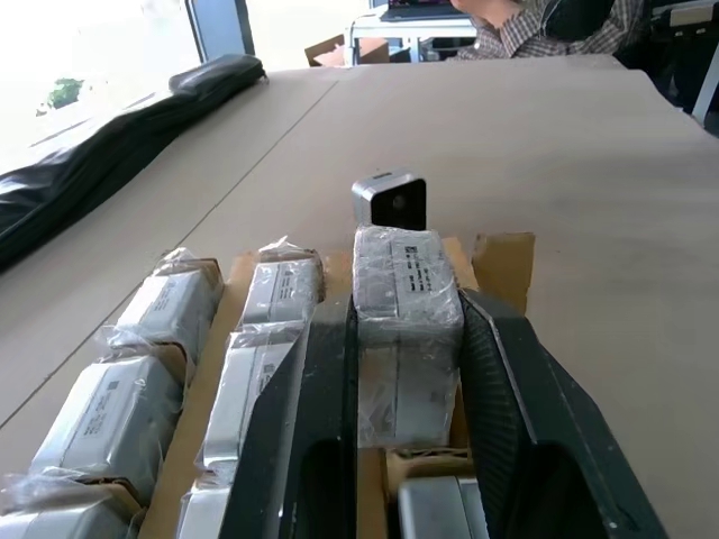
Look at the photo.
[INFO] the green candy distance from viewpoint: no green candy in this image
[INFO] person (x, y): (528,21)
